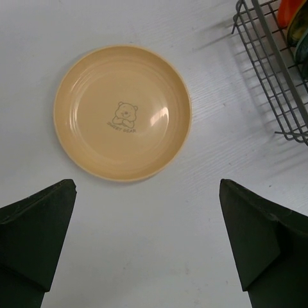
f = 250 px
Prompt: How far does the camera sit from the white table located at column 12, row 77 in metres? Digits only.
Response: 0.384

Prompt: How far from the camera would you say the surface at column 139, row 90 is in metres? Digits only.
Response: 0.388

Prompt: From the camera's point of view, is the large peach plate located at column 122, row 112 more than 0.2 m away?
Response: yes

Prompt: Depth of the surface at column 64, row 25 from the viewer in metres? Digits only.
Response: 0.391

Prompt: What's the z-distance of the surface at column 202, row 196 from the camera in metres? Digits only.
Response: 0.389

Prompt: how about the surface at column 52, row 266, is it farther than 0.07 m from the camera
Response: yes

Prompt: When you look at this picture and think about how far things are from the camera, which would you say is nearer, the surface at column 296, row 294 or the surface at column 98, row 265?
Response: surface at column 296, row 294

